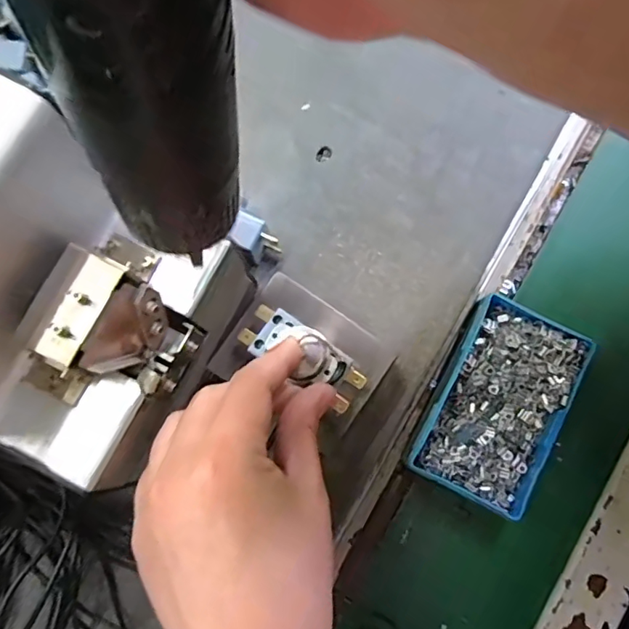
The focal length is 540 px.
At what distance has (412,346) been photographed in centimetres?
30.8

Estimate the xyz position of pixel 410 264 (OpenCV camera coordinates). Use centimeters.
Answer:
(5.7, -2.8, 31.6)

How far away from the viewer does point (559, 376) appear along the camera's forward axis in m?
0.309

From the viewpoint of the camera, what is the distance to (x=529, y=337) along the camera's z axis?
315 mm

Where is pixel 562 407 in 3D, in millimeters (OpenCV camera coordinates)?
(143, 54, 304)

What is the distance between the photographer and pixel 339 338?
0.284m

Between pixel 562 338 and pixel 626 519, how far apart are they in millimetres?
114

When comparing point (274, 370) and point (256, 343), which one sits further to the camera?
point (256, 343)

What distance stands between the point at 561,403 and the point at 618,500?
7.0cm

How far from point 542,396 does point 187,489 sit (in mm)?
218

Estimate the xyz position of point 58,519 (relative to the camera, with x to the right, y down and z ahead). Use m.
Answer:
(-0.131, 0.106, 0.269)

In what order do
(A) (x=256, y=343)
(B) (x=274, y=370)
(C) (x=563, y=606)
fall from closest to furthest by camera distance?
(B) (x=274, y=370) < (A) (x=256, y=343) < (C) (x=563, y=606)

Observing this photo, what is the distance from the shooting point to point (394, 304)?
314mm

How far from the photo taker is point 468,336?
12.40 inches

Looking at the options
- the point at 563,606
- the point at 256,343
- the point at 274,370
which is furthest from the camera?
the point at 563,606

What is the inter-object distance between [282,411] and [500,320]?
15.3 cm

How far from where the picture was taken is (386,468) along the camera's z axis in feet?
1.049

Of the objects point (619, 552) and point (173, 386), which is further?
point (619, 552)

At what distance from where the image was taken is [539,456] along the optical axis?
0.303 m

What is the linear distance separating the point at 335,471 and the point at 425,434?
0.190ft

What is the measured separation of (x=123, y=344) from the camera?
0.227 m

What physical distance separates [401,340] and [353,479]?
0.290 ft

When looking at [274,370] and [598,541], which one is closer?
[274,370]
